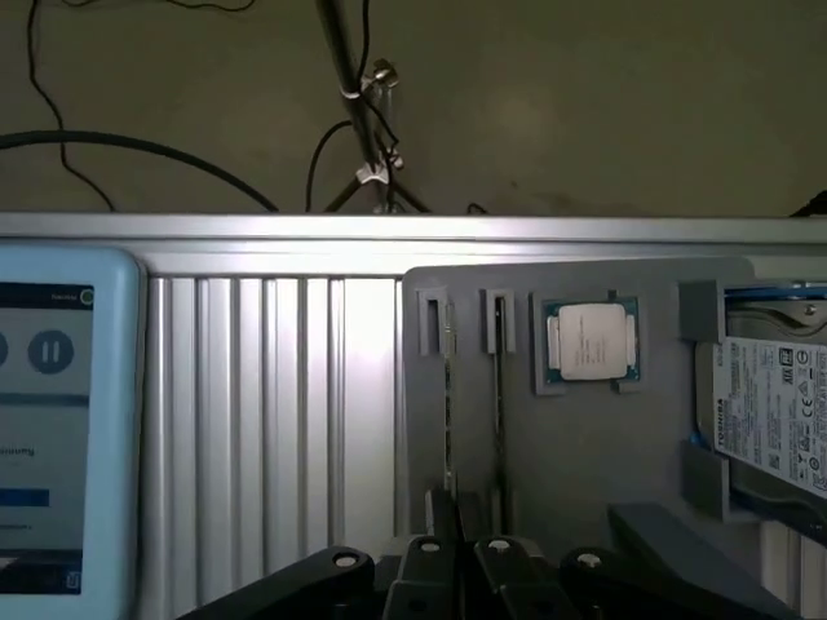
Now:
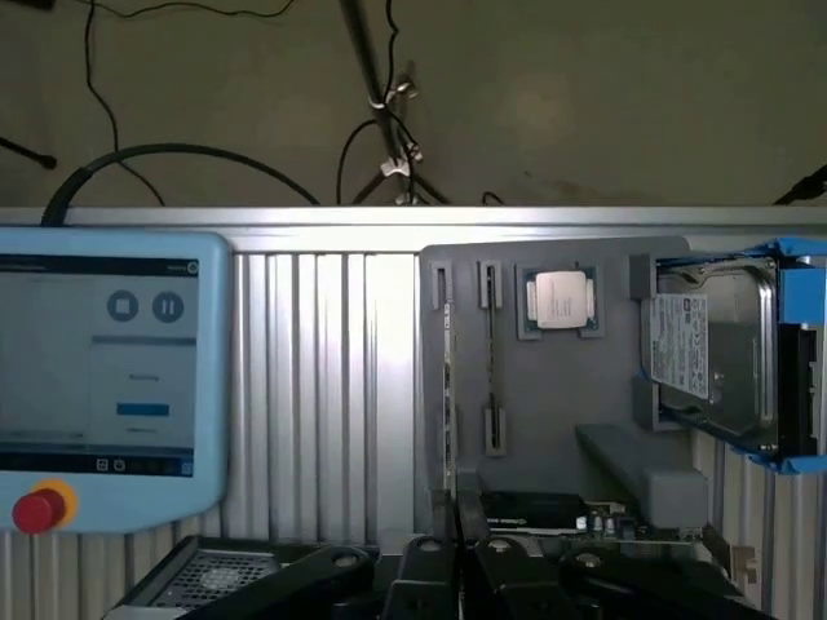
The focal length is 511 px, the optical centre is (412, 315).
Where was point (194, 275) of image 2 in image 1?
[89, 307]
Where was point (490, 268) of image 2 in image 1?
[499, 299]
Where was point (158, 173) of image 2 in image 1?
[107, 178]
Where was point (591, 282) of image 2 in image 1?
[632, 318]
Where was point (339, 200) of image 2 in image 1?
[310, 211]
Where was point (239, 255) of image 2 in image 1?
[159, 278]
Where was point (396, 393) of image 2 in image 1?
[371, 465]
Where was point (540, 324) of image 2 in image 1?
[565, 375]
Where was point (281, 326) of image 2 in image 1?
[215, 376]
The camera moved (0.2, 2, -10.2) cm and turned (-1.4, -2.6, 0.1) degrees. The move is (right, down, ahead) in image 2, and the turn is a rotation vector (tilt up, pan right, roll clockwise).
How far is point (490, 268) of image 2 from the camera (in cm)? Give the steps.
Same point in image 1: (499, 299)
Lens distortion: small
With the camera's turn undone = (499, 299) rotated by (1.4, 2.6, -0.1) degrees = (523, 286)
Parallax in x = 523 − 490 = 33 px
Pixels from centre = 523 − 412 = 111 px
Depth = (focal length × move right − pixels from centre × move ahead) ÷ parallax = (511 × 0.2 − 111 × (-10.2)) ÷ 33 = (102.2 − (-1132.2)) ÷ 33 = 1234.4 ÷ 33 = 37.4 cm
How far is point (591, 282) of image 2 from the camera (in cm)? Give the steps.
Same point in image 1: (632, 318)
Lens distortion: small
With the camera's turn undone = (632, 318) rotated by (1.4, 2.6, -0.1) degrees = (660, 305)
Parallax in x = 660 − 591 = 69 px
Pixels from centre = 660 − 412 = 248 px
Depth = (focal length × move right − pixels from centre × move ahead) ÷ parallax = (511 × 0.2 − 248 × (-10.2)) ÷ 69 = (102.2 − (-2529.6)) ÷ 69 = 2631.8 ÷ 69 = 38.1 cm
